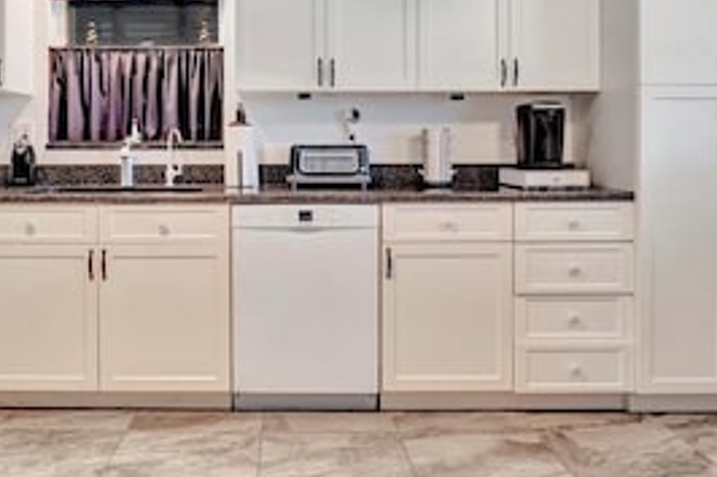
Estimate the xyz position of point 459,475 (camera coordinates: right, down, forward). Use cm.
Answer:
(33, 79, 283)

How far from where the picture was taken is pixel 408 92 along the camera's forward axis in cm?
361

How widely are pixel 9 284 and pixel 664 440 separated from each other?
267 cm

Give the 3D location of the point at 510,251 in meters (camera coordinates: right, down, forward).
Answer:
(0.62, 0.04, 3.35)

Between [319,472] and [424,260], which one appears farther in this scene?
[424,260]

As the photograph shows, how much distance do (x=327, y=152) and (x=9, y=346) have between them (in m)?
1.60

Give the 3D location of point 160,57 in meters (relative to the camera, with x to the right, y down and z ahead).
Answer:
(-1.01, -0.92, 3.75)

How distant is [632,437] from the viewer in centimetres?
322

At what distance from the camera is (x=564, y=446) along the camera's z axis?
3.12 metres

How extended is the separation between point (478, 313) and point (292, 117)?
1274 mm

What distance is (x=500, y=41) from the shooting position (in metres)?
3.52

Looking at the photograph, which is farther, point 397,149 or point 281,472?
point 397,149

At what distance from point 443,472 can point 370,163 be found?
4.95 ft

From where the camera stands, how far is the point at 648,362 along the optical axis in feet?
11.3

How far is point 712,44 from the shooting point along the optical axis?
3.26 metres

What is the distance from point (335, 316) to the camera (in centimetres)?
332

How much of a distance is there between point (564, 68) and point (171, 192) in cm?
187

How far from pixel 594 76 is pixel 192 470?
2398 millimetres

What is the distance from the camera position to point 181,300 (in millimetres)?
3263

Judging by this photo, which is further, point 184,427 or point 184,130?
point 184,130

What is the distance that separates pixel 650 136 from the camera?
3.28m
